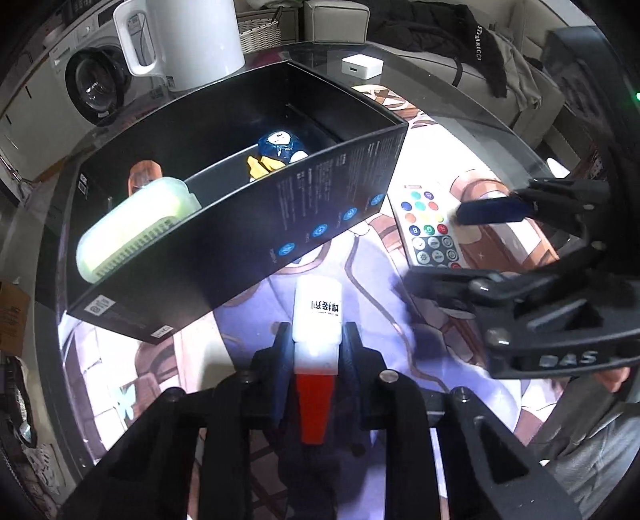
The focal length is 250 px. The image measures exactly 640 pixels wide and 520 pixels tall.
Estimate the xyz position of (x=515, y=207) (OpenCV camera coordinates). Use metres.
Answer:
(0.124, -0.037, 0.115)

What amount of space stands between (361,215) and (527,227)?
0.554 ft

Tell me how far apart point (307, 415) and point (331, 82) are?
0.184 m

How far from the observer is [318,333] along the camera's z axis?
112 mm

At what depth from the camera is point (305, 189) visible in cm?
9.8

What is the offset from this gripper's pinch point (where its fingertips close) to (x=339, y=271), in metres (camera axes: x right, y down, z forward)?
(0.012, -0.032, 0.015)

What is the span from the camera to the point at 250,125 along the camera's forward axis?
16.4cm

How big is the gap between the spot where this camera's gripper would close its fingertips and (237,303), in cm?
4.9

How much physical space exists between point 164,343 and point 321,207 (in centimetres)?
12.2

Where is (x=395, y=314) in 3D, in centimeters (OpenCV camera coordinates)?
(4.4, 2.8, 13.5)

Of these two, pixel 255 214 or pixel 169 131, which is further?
pixel 169 131

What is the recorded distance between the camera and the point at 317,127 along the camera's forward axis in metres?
0.159

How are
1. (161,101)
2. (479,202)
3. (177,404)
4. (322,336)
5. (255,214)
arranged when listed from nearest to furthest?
(177,404), (255,214), (322,336), (479,202), (161,101)

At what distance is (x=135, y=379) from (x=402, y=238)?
19.9 cm

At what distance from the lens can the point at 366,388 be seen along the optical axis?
0.250 ft

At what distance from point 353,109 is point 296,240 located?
0.272 feet

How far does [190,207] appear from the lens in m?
0.078

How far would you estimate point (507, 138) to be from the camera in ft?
0.780

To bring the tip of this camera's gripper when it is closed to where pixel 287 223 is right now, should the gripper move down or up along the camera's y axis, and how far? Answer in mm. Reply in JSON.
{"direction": "up", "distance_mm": 54}

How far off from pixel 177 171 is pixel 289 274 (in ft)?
0.402

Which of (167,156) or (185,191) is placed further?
(167,156)

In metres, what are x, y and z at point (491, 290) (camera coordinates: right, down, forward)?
(0.066, 0.009, 0.077)

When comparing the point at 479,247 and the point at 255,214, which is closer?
the point at 255,214

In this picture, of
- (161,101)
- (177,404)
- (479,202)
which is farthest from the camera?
(161,101)

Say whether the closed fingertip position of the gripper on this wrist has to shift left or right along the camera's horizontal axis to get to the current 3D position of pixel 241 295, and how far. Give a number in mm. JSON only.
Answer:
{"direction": "left", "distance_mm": 45}

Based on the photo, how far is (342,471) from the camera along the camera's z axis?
0.318ft

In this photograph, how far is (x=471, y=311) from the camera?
85 mm
